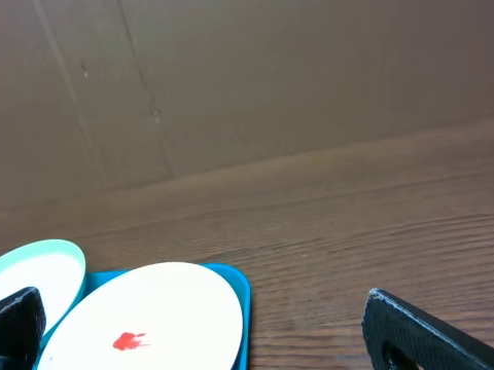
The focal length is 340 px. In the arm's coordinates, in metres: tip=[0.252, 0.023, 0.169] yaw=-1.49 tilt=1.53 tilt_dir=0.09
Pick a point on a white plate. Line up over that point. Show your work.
White plate: at (147, 318)
Going straight down, the gripper lands: below the image
Offset right in the image ≈ -0.101 m
Offset up in the image ≈ 0.164 m
Image right, in the arm's axes = (cos(yaw), sin(yaw)) = (cos(-1.49), sin(-1.49)) = (0.081, -0.997)
Image up, in the arm's axes = (-sin(yaw), cos(yaw)) = (0.997, 0.081)
Move = offset right × image right + offset up × image up = -0.101 × (0.081, -0.997) + 0.164 × (0.997, 0.081) = (0.155, 0.114) m
Target = tip + move = (0.252, 0.023) + (0.155, 0.114) = (0.407, 0.137) m
Distance to move = √(0.155² + 0.114²) = 0.192 m
Lined up before the move (within 0.02 m)? 0.192 ≥ 0.02, so no
